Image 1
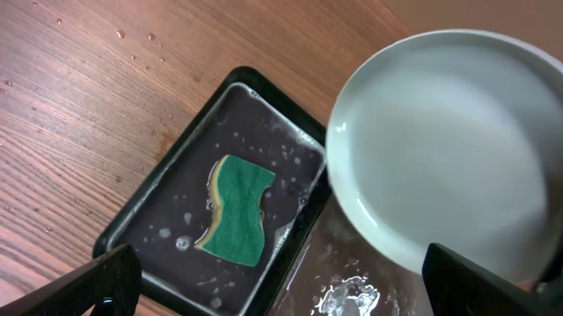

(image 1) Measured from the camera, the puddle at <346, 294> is 40 centimeters away.
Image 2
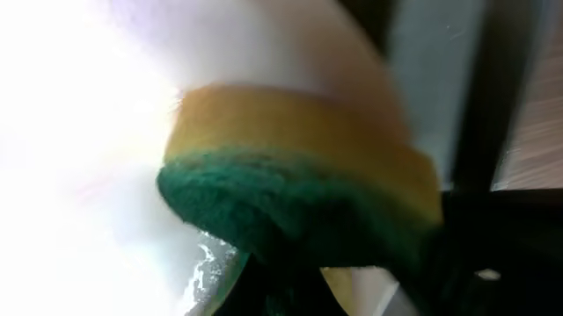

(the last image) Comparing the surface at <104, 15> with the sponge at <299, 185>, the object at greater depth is the sponge at <299, 185>.
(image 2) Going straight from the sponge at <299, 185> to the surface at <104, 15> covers 7 centimeters.
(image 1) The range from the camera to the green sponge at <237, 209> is 35 centimeters.
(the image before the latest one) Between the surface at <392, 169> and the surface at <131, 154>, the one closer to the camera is the surface at <392, 169>.
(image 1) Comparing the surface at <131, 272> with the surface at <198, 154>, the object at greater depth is the surface at <198, 154>.
